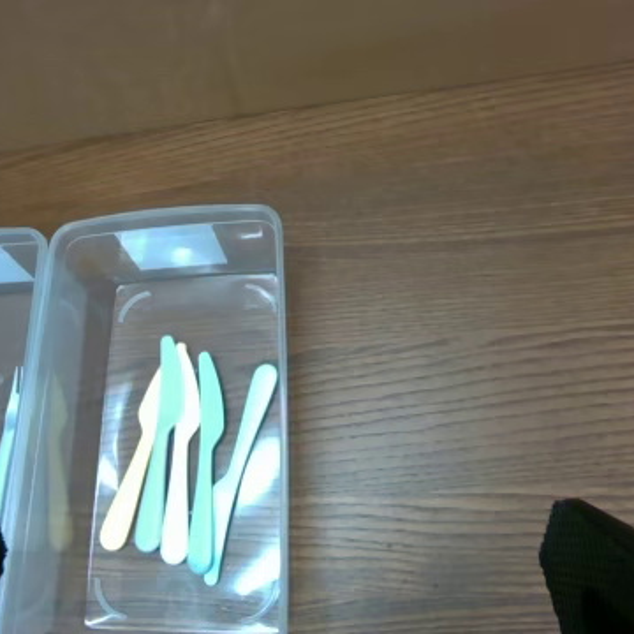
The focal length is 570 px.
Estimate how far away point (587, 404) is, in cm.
43.5
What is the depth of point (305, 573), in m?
0.425
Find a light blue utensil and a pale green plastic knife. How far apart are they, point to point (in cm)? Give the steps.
Light blue utensil: at (150, 518), depth ≈ 45.1 cm
Pale green plastic knife: at (212, 420), depth ≈ 46.8 cm
Gap in the image plane ≈ 8.9 cm
Depth gap = 46.8 − 45.1 = 1.7 cm
Distance = √(gap in the image plane² + depth gap²) = √(8.9² + 1.7²) = 9.1 cm
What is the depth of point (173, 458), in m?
0.466
